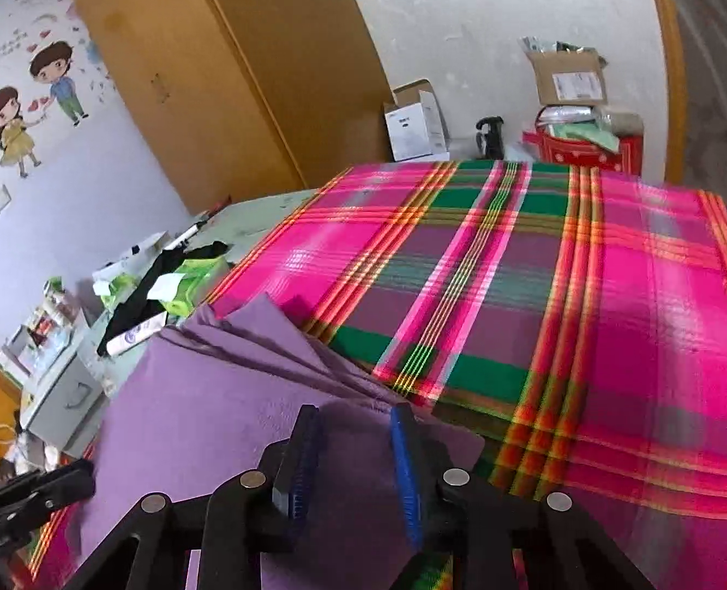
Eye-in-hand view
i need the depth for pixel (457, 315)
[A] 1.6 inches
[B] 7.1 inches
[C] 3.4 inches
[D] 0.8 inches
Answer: B
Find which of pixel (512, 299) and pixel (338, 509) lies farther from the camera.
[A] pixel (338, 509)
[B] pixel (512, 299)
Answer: B
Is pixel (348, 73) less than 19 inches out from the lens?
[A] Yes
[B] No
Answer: B
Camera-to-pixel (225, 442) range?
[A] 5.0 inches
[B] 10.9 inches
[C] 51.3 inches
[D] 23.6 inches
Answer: A
